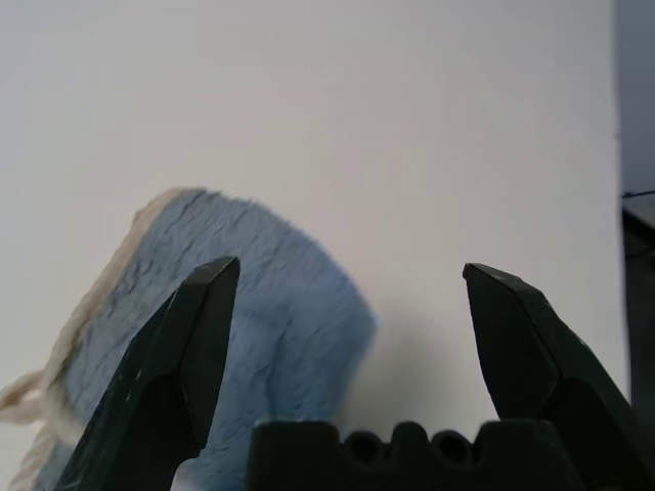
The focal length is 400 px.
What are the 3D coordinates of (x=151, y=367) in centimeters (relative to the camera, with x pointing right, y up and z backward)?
(-3.0, -2.2, -7.1)

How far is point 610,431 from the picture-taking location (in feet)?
0.232

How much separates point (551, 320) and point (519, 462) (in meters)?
0.040

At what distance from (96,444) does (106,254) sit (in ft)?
0.548

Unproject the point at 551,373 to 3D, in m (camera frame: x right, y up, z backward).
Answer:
(0.046, -0.026, -0.079)

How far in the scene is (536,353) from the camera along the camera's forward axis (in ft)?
0.278

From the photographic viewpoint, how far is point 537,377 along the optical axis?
8.3 cm

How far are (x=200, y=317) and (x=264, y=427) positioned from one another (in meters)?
0.030

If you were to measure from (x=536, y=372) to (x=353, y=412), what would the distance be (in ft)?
0.491

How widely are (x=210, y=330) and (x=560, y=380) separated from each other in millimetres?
73

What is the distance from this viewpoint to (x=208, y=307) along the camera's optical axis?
91mm

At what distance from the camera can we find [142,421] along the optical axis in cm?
6.6

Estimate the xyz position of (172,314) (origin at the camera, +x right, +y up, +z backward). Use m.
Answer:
(-0.031, -0.015, -0.084)

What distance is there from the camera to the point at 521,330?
91 mm

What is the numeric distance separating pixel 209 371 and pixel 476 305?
74 mm

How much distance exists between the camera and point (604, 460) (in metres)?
0.072

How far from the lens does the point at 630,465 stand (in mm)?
67

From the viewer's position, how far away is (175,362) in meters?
0.073
